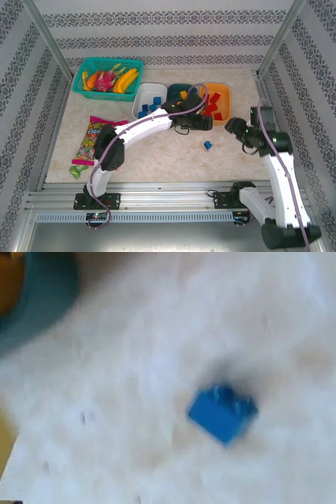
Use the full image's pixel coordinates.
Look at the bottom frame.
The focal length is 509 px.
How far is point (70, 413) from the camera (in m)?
0.38
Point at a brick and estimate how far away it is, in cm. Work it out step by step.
Position in the image: (222, 413)
Edge pixels: (195, 395), (247, 426)
Apparent span = sqrt((247 - 195)^2 + (426 - 395)^2) = 61 px
Real span: about 3.5 cm
Depth = focal length * real span / apparent span = 509 * 3.5 / 61 = 29.2 cm
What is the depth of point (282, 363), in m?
0.31
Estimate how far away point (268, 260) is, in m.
0.31
